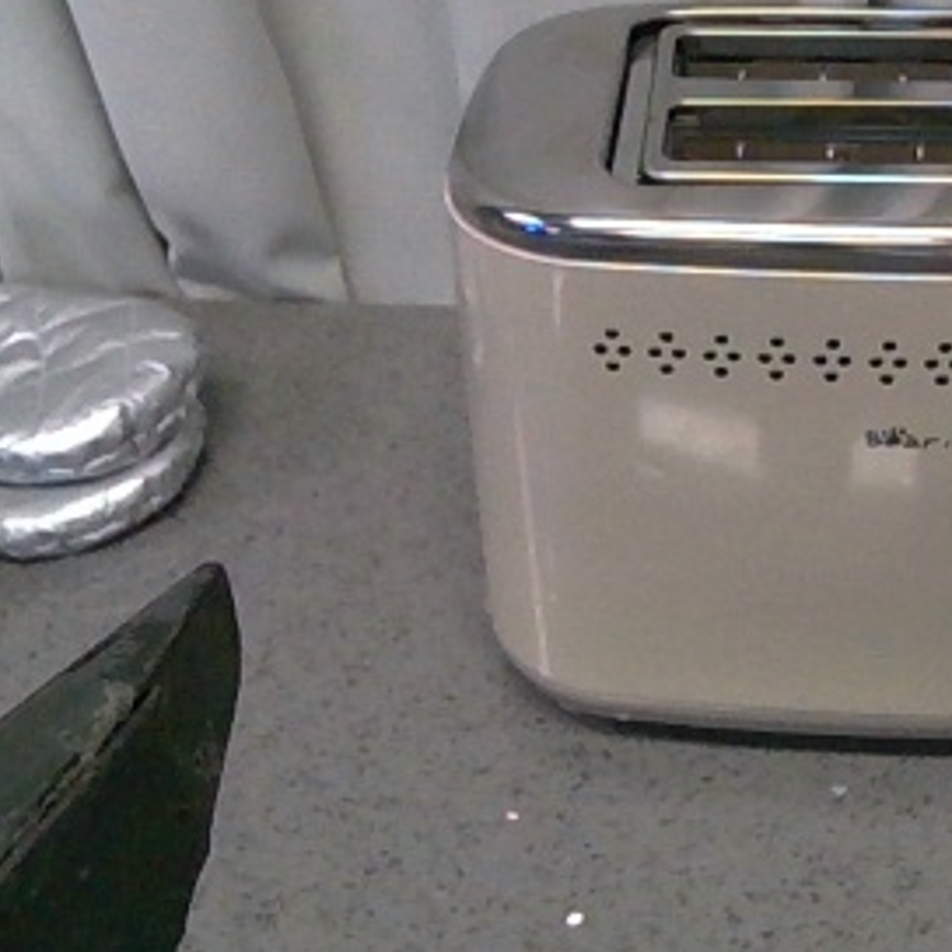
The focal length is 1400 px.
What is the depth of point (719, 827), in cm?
39.1
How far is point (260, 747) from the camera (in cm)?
41.7
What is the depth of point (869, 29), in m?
0.436
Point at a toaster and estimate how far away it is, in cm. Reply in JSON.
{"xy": [929, 358], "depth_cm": 33.7}
